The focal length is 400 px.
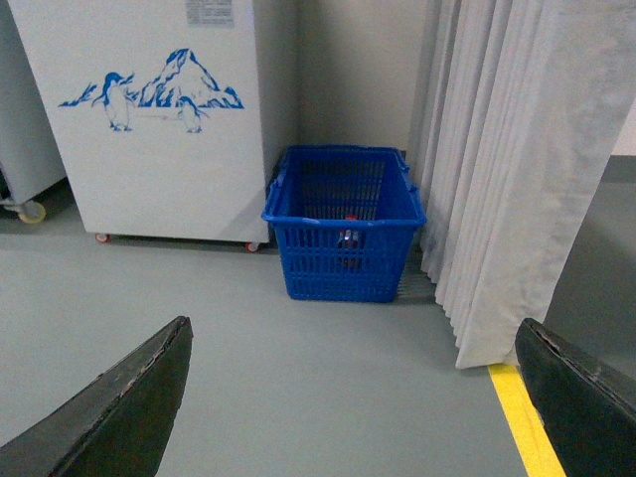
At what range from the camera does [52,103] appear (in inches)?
34.25

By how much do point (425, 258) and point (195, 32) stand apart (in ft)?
2.355

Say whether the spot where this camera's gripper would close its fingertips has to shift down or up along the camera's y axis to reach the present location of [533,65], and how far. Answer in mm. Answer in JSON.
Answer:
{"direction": "up", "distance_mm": 252}

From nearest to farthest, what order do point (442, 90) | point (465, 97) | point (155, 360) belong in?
point (155, 360) → point (465, 97) → point (442, 90)

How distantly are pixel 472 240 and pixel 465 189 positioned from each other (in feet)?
0.361

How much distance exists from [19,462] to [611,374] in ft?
0.344

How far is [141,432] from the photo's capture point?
7.8 centimetres

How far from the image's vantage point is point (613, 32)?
0.461m

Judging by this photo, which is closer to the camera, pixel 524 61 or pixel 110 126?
pixel 524 61

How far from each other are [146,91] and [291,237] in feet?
1.446

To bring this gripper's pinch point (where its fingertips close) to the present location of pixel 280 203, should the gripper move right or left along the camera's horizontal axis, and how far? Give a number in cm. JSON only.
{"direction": "left", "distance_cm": 9.2}

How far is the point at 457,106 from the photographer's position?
768 millimetres

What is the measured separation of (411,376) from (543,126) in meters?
0.495

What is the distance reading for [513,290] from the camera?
65.7 centimetres

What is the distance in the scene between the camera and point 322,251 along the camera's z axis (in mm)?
859

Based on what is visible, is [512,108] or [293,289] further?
[293,289]

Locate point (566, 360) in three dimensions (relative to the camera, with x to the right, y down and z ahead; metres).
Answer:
(0.052, 0.024, 0.082)

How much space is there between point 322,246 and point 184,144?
0.394 m

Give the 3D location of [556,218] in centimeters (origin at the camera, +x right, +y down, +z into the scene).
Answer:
(35.3, -3.7, 58.4)

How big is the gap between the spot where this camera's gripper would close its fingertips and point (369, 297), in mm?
839

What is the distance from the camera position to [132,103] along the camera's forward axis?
85.8 cm

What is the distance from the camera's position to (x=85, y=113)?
87.5 centimetres

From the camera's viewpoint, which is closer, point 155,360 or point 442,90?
point 155,360

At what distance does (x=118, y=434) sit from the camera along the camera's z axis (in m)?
0.071

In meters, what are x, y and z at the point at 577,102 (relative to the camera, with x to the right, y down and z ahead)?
(0.332, -0.180, 0.501)

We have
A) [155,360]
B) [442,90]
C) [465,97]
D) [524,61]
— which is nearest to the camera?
[155,360]

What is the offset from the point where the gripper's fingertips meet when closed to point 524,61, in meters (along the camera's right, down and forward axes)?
(0.268, -0.266, 0.424)
